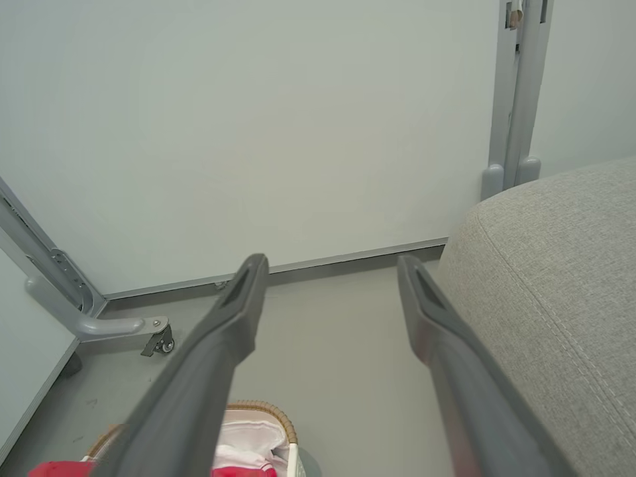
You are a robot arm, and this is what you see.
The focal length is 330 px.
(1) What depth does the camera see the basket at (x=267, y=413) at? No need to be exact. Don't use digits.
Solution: forty-two centimetres
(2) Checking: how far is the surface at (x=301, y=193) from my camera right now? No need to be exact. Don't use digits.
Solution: sixty-five centimetres
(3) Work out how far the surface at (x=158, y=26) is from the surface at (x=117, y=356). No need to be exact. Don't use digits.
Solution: seventy centimetres
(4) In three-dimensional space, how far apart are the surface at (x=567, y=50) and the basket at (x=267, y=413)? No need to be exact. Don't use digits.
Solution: seventy-one centimetres
